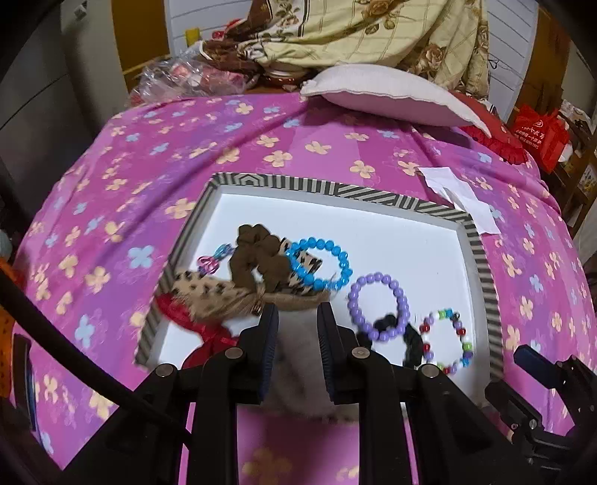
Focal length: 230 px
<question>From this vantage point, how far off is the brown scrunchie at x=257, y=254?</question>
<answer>8.0 inches.</answer>
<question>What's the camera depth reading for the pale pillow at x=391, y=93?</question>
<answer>12.6 inches.</answer>
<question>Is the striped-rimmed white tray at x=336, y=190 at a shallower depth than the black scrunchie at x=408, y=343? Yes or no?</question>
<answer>No.</answer>
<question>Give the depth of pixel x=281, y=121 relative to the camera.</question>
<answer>15.5 inches.</answer>
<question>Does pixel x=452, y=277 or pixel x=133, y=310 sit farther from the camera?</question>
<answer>Pixel x=452, y=277.</answer>
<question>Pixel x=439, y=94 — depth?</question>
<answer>12.7 inches.</answer>
